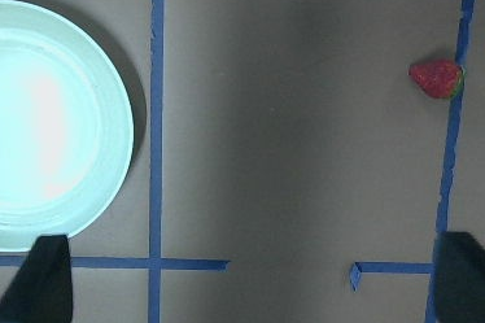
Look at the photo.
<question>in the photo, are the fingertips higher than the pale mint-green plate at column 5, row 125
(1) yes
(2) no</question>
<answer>(2) no</answer>
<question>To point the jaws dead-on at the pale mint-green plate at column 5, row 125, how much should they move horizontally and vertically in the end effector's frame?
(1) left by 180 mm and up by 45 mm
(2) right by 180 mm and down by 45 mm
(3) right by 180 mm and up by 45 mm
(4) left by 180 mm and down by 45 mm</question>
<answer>(4) left by 180 mm and down by 45 mm</answer>
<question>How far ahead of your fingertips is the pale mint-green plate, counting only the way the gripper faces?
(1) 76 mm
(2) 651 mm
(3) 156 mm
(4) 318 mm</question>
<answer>(4) 318 mm</answer>
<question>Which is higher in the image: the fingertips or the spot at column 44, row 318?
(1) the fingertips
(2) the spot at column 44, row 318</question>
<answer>(1) the fingertips</answer>
